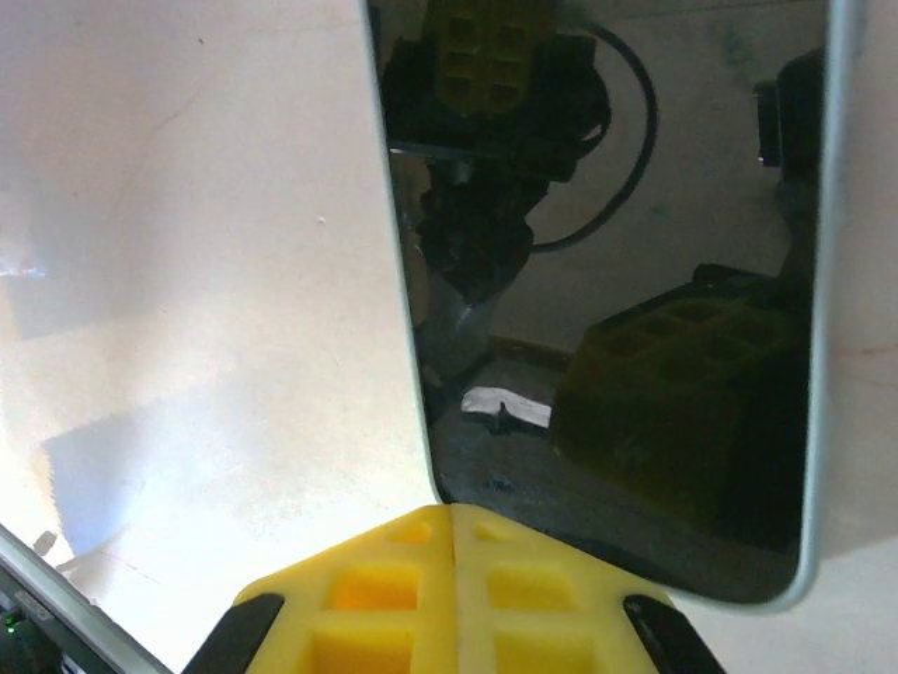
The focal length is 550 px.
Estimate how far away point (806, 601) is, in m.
0.094
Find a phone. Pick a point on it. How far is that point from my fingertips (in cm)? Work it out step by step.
Where the fingertips would meet: at (454, 534), depth ~ 9.4 cm
Phone: at (606, 167), depth ~ 9.1 cm
Ahead = object depth - fingertip depth = 9.1 - 9.4 = -0.3 cm
Right of the fingertips ~ 2.5 cm
Down from the fingertips ~ -6.2 cm
Distance = sqrt(ahead**2 + right**2 + down**2) = sqrt((-0.3)**2 + 2.5**2 + (-6.2)**2) = 6.7 cm
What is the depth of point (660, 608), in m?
0.062
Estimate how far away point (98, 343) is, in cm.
21.8
